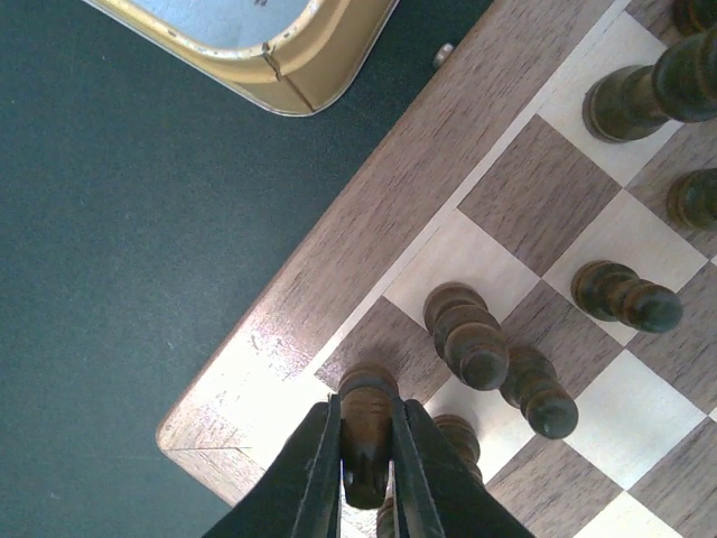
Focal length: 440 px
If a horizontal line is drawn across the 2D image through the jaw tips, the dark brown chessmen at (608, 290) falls above it.
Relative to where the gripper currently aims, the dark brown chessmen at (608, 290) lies 6 centimetres right and 2 centimetres up.
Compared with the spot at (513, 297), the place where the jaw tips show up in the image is lower.
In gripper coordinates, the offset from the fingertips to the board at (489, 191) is 3 centimetres right, 4 centimetres up and 4 centimetres forward.
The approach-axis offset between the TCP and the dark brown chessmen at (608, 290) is 2 centimetres.
